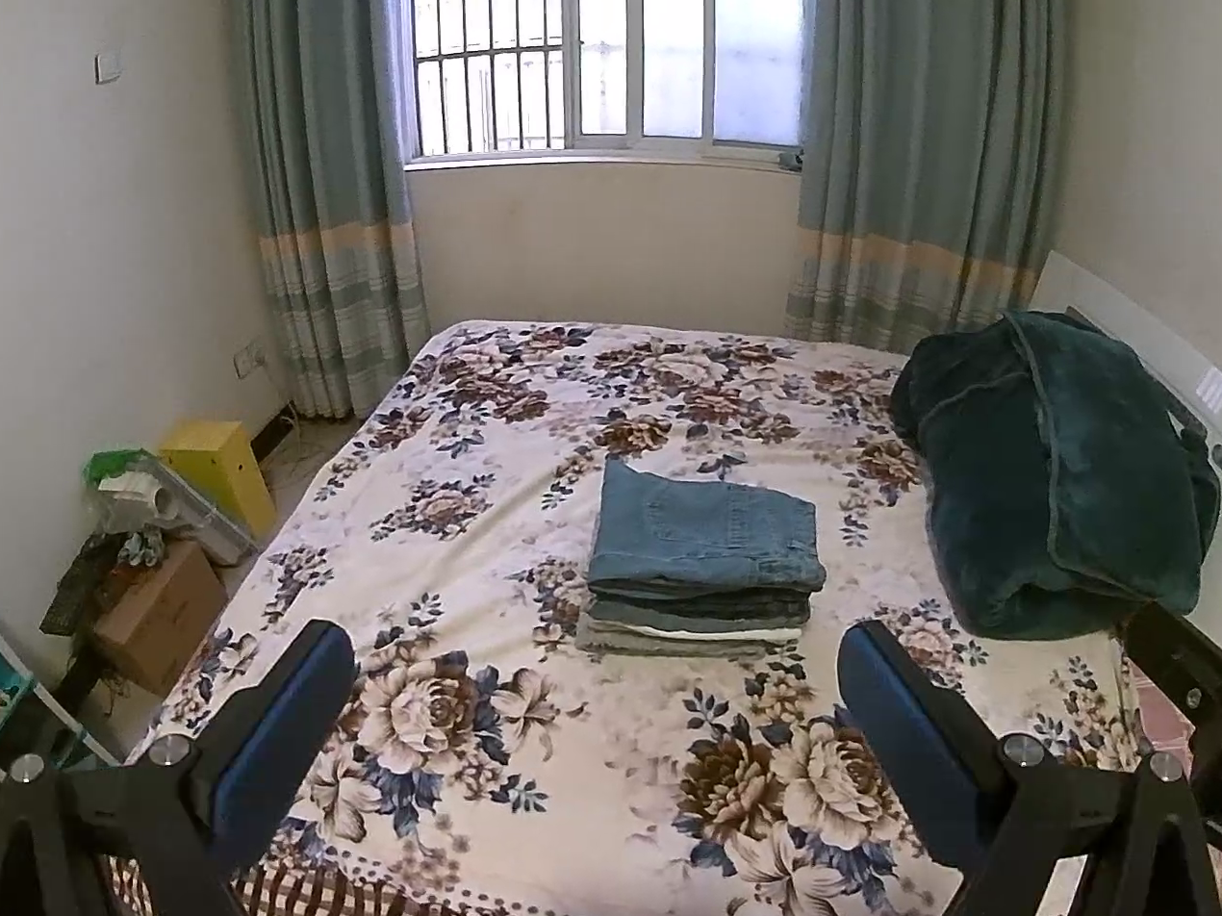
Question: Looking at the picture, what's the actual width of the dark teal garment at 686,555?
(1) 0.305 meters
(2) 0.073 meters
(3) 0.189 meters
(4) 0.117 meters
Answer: (1)

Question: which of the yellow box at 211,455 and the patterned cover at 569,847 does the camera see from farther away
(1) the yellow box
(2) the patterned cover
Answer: (1)

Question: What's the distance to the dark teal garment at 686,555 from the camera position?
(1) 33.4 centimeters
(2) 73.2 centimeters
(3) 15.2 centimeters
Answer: (2)

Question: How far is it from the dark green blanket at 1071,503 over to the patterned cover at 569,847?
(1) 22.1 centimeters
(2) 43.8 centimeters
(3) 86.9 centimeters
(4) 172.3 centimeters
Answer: (3)

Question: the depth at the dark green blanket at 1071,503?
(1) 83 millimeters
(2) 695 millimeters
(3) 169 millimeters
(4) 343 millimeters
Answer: (2)

